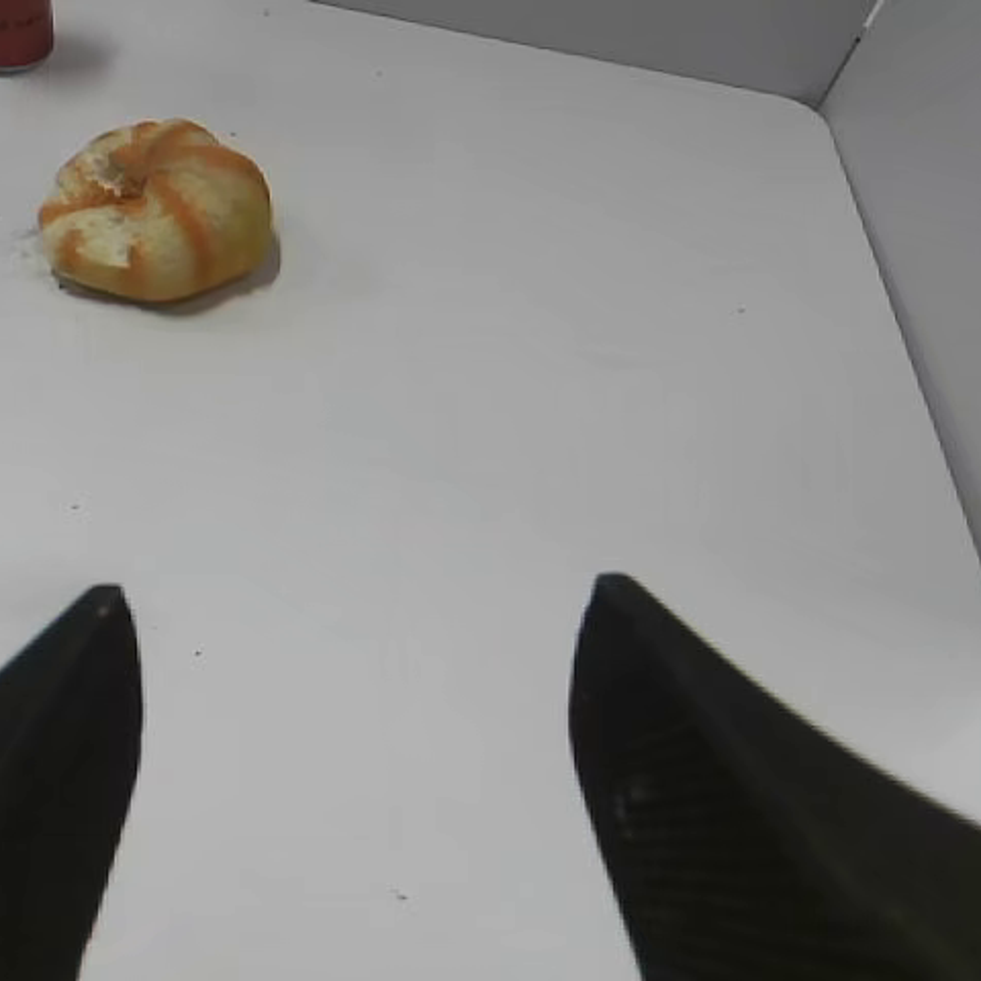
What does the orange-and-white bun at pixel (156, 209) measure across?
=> About 10.3 cm.
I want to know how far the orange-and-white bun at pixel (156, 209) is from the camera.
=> About 43.5 cm.
